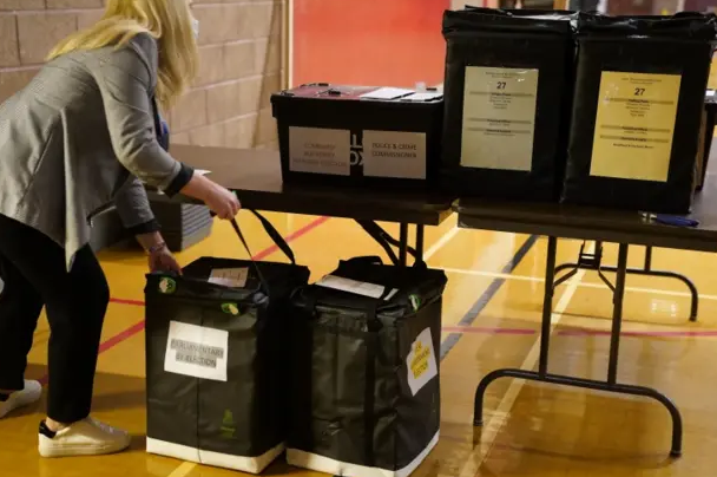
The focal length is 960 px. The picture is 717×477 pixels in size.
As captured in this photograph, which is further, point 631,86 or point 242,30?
point 242,30

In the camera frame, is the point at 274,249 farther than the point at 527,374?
Yes

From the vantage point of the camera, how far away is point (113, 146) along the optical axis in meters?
2.19

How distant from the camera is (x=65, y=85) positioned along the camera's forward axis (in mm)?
2230

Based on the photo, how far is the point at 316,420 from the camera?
2.43m

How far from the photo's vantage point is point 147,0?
2.23 metres

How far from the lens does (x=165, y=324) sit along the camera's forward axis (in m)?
2.44

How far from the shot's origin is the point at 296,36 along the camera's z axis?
611 cm

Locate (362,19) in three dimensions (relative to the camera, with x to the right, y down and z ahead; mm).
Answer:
(28, -1480, 6495)

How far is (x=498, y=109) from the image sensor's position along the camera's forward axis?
2.42 m

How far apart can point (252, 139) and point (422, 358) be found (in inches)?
143

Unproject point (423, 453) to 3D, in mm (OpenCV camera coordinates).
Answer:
(172, 566, 2520)

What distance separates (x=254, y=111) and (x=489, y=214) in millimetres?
3668

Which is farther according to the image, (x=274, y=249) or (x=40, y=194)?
(x=274, y=249)

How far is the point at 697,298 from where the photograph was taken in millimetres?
3809

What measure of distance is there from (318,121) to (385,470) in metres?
0.93

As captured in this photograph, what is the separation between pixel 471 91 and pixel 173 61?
0.74 m

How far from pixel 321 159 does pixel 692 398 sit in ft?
4.62

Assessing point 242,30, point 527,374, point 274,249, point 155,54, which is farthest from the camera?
point 242,30

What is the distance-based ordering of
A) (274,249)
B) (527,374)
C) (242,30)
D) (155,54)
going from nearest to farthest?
(155,54)
(527,374)
(274,249)
(242,30)

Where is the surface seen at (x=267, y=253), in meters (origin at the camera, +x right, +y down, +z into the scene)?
(-0.43, 0.07, 4.54)

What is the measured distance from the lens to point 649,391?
2644 mm

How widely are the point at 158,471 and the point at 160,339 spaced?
1.11 ft
